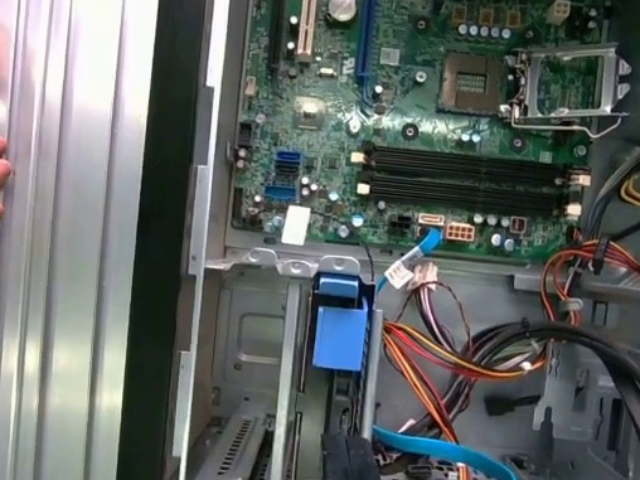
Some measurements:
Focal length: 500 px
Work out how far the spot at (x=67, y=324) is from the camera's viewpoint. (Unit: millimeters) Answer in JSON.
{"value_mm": 372}

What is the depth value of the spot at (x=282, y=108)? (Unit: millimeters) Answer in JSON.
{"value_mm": 353}

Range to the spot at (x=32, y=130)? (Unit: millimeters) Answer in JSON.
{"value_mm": 375}

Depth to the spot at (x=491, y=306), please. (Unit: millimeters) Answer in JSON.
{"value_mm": 359}

